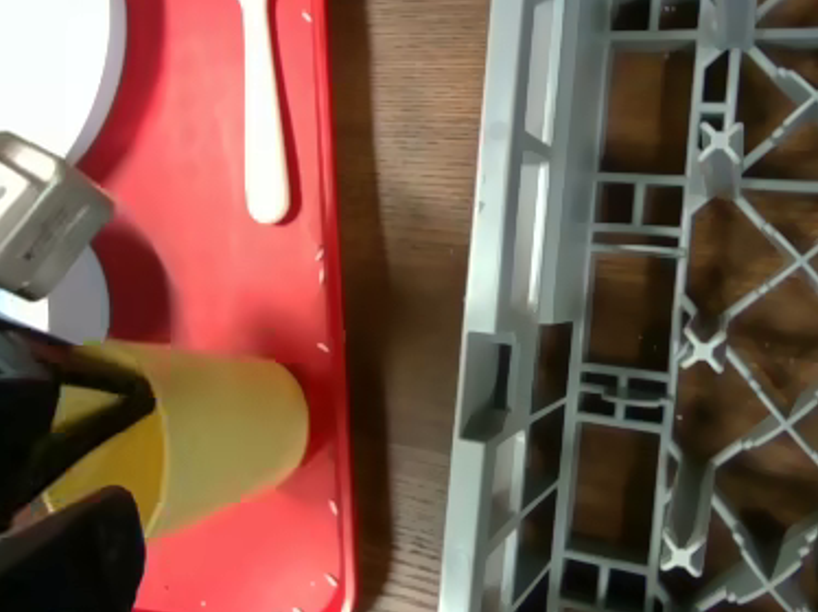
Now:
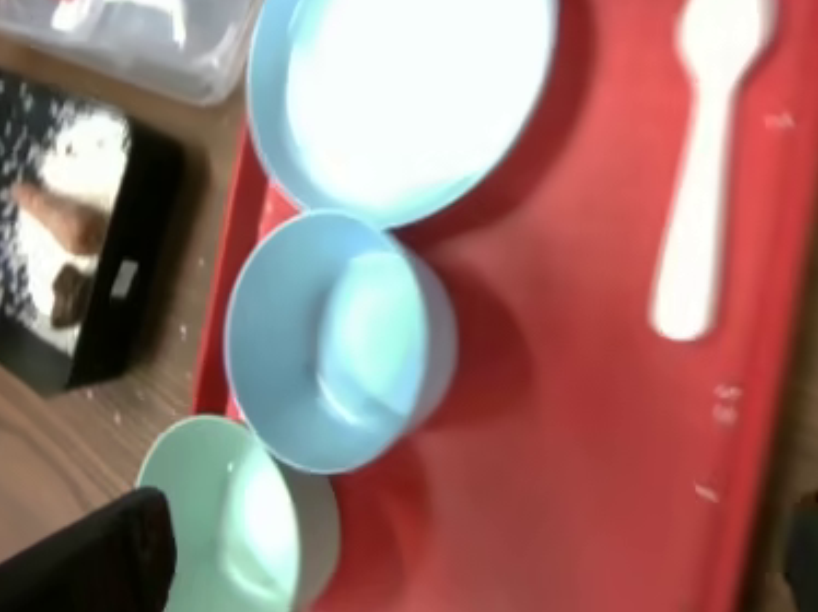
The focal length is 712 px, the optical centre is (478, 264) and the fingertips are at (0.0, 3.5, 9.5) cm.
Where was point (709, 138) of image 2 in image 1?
[257, 43]
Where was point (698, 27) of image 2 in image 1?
out of view
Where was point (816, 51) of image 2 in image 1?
out of view
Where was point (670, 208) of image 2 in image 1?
[243, 111]
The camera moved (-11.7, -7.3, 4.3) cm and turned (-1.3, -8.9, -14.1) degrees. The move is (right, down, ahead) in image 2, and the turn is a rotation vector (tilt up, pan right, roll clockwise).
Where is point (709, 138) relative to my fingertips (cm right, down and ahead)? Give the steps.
Match in image 1: (257, 43)
Lens distortion: small
Corrected for the turn = (257, 43) rotated by (1.3, 8.9, 14.1) degrees = (432, -1)
Shift in x = 432 - 709 = -277 px
Pixels from centre = 432 - 478 = -46 px
Depth = (focal length * move right - pixels from centre * move ahead) / shift = (712 * (-11.7) - (-46) * 4.3) / (-277) = (-8330.4 - (-197.8)) / (-277) = -8132.6 / (-277) = 29.4 cm
Right of the camera = (x - centre x) * depth / focal length = (709 - 478) * 29.4 / 712 = 9.5 cm
Down from the camera = (y - centre y) * depth / focal length = (138 - 264) * 29.4 / 712 = -5.2 cm
From the fingertips = (right, down, depth) - fingertips = (9.5, -5.2, 29.4) - (0.0, 3.5, 9.5) = (9.5, -8.7, 19.9) cm
If I closed now, would that point be between the fingertips? no
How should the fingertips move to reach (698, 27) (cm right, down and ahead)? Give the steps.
Match in image 1: out of view, so can't triangulate
Estimated depth: about 29.4 cm
Right of the camera: about 9.2 cm
Down from the camera: about -9.9 cm
From the fingertips = (right, down, depth) - fingertips = (9.2, -9.9, 29.4) - (0.0, 3.5, 9.5) = (9.2, -13.4, 19.9) cm
If I closed now, would that point be between the fingertips? no
